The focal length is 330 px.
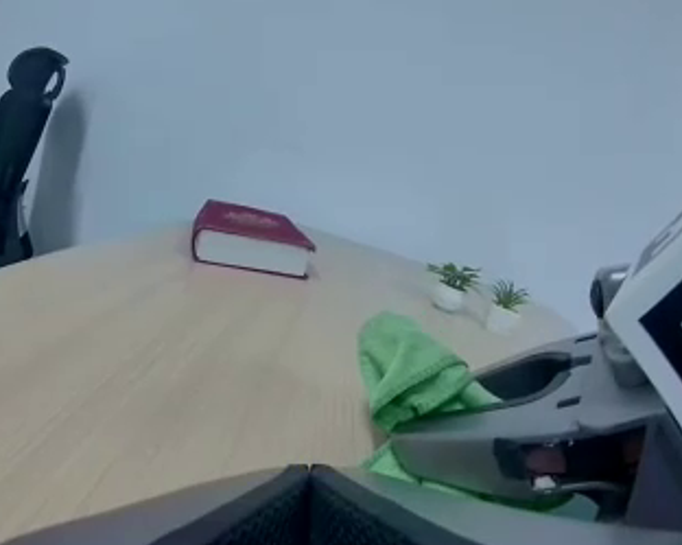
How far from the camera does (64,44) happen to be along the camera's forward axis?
0.97m

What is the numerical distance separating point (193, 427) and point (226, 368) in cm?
6.8

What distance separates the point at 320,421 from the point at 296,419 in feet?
0.06

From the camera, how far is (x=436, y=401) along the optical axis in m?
0.15

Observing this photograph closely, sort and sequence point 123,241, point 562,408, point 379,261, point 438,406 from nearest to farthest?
1. point 562,408
2. point 438,406
3. point 123,241
4. point 379,261

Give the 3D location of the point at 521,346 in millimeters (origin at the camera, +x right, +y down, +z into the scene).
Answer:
(295, 116, 502)

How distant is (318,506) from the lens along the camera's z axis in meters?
0.09

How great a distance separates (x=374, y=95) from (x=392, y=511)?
1.05m

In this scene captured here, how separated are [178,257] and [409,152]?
76.0 cm

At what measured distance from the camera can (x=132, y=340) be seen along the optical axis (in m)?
0.23

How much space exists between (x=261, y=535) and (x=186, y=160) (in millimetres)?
1189

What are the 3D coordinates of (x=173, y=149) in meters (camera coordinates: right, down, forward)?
(-0.571, -0.437, 1.038)

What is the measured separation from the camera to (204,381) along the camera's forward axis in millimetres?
214

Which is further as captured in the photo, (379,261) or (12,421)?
(379,261)

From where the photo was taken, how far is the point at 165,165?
3.460ft

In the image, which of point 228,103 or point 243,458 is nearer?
point 243,458

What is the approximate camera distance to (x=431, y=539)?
0.06 metres

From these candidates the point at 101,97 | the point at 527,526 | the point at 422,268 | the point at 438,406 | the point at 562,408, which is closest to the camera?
the point at 527,526

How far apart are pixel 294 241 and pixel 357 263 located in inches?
9.63

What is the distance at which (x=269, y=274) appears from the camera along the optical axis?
0.47 meters

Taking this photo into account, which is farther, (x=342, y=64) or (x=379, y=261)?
(x=342, y=64)

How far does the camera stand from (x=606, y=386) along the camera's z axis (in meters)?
0.10

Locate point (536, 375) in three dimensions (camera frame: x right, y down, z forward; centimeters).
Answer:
(10.5, 5.3, 16.0)
